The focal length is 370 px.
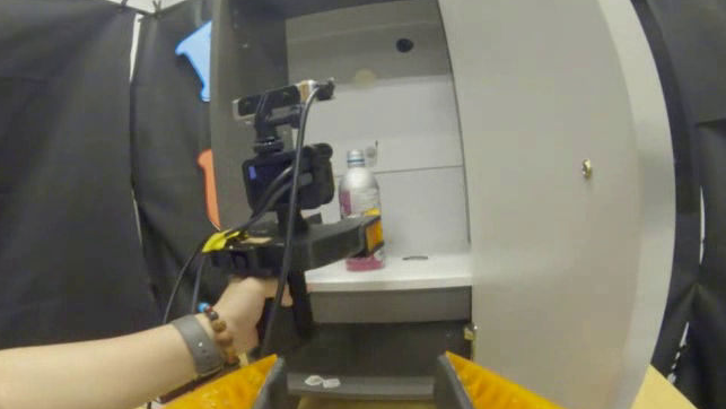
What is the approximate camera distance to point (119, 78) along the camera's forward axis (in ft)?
3.315

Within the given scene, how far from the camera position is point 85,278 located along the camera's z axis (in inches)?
33.62

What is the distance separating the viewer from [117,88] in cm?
100.8

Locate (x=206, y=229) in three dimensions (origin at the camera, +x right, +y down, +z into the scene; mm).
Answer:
(-494, 87, 1065)

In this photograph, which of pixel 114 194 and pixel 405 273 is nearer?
pixel 405 273

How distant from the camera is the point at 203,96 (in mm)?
1063

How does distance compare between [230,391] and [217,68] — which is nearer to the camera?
[230,391]

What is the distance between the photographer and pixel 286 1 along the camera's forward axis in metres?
0.623

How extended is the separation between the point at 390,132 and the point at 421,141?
0.219ft

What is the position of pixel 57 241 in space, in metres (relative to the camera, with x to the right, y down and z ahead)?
(-0.910, 0.110, 0.788)

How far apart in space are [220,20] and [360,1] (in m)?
0.330

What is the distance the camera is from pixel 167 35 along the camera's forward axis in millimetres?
1089

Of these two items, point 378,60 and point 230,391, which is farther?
point 378,60

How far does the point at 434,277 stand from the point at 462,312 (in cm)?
33.6

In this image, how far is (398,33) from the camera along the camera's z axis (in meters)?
0.704

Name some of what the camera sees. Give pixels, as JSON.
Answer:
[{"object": "door", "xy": [538, 144]}, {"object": "bottle", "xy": [359, 201]}]

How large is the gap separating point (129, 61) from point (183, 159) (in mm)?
524

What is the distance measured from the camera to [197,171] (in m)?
1.064
